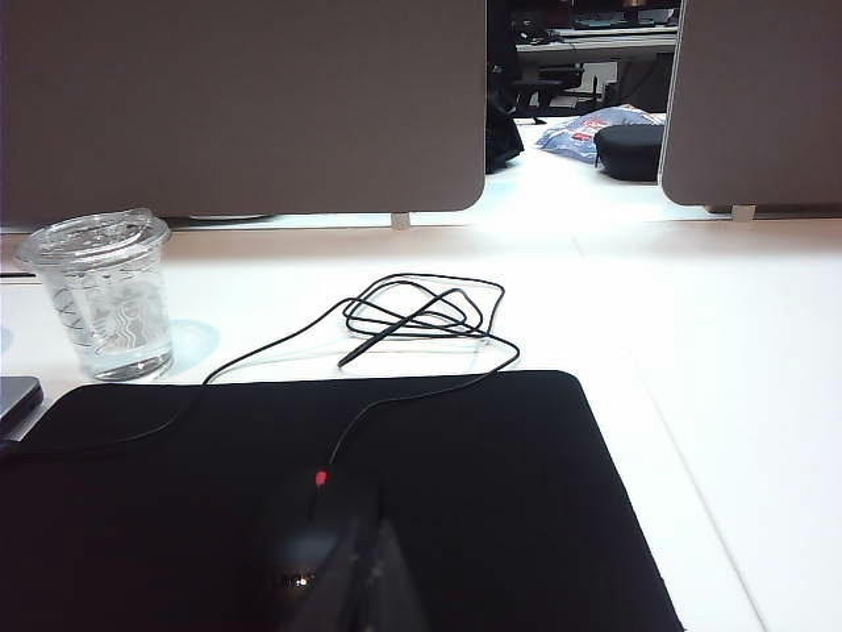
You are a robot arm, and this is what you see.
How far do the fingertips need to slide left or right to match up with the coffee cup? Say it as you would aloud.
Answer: Left twenty-one centimetres.
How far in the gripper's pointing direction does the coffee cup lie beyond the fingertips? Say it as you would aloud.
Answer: Twenty-nine centimetres.
